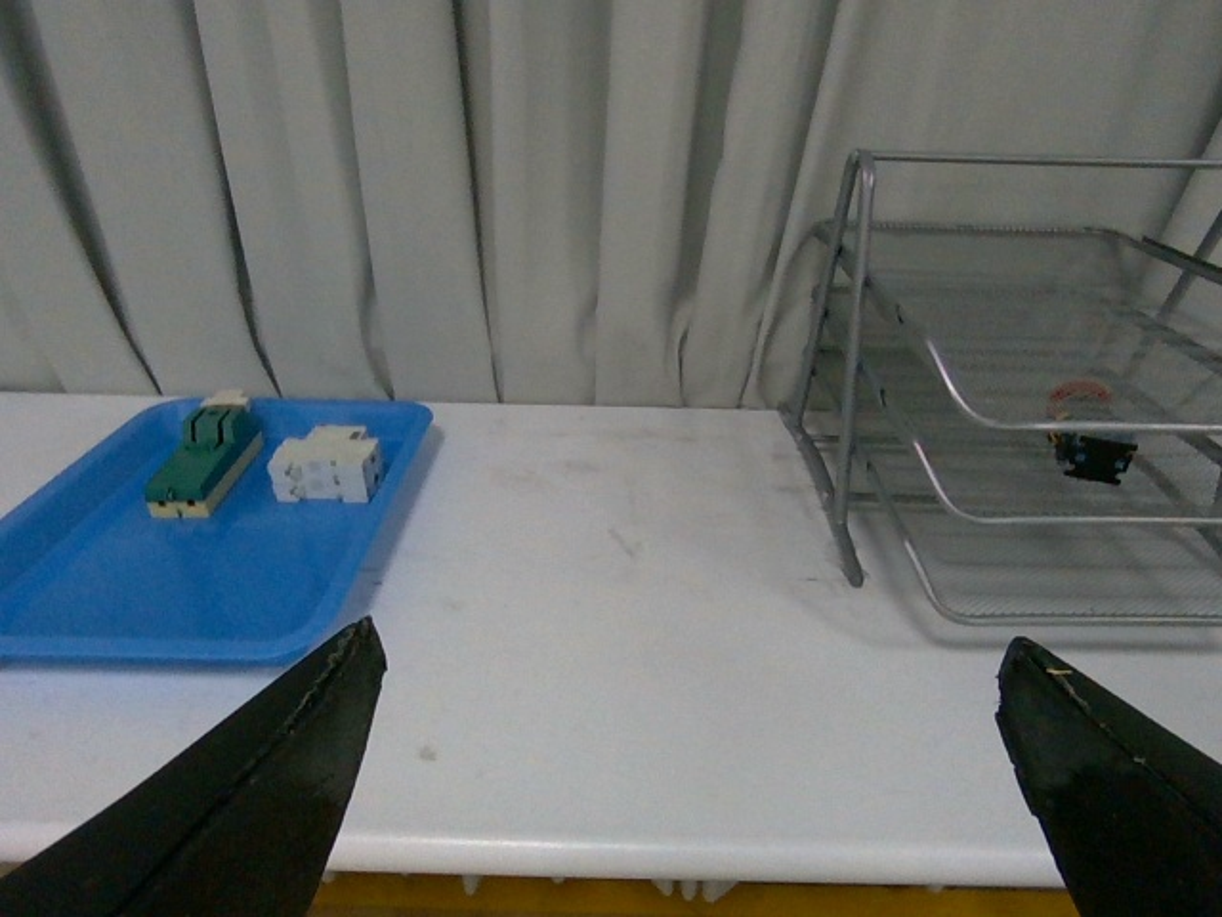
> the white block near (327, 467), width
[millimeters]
Side to side, the width of the white block near (327, 467) is about 86 mm.
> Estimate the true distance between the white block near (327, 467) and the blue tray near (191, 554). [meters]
A straight line from the white block near (327, 467) to the blue tray near (191, 554) would be 0.113 m long.
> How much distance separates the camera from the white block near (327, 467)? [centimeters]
The white block near (327, 467) sits 58.8 cm from the camera.
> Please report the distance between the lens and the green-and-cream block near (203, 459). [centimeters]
The depth of the green-and-cream block near (203, 459) is 60.0 cm.
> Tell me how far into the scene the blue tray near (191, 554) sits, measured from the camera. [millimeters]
The blue tray near (191, 554) lies at roughly 546 mm from the camera.
